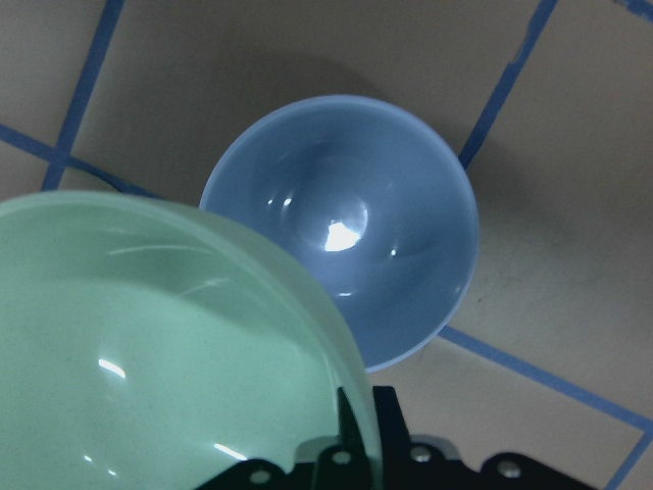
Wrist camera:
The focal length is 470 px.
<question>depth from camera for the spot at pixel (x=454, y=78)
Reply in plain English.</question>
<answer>Depth: 30.3 centimetres.</answer>
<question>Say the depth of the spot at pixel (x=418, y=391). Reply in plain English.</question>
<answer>Roughly 35.4 centimetres from the viewpoint.</answer>
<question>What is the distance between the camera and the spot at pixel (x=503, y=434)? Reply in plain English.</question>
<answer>About 36.5 centimetres.</answer>
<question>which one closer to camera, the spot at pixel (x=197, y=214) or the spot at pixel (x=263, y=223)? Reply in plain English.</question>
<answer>I'd say the spot at pixel (x=197, y=214).</answer>
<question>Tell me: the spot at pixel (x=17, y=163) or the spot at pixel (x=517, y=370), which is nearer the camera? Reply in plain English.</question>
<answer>Closer: the spot at pixel (x=17, y=163)</answer>
